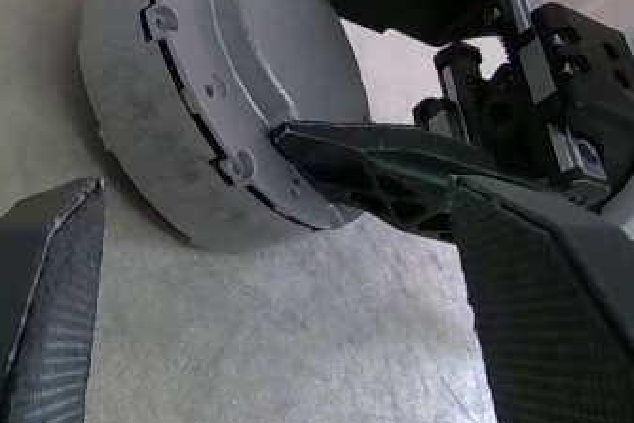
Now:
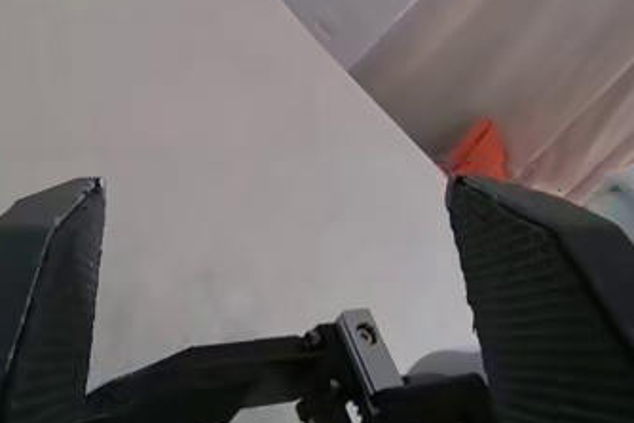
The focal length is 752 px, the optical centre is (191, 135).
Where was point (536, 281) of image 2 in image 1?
on the gripper
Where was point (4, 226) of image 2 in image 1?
on the gripper
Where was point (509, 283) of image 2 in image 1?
on the gripper
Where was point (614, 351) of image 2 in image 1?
on the gripper
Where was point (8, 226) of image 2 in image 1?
on the gripper
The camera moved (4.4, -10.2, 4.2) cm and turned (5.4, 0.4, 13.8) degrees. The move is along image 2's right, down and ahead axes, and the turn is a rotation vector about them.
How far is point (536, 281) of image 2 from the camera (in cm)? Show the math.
In image 1: it moves with the camera, so can't triangulate
Depth by eye ≈ 7.8 cm
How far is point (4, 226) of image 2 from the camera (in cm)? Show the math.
In image 1: it moves with the camera, so can't triangulate
Depth by eye ≈ 8.0 cm
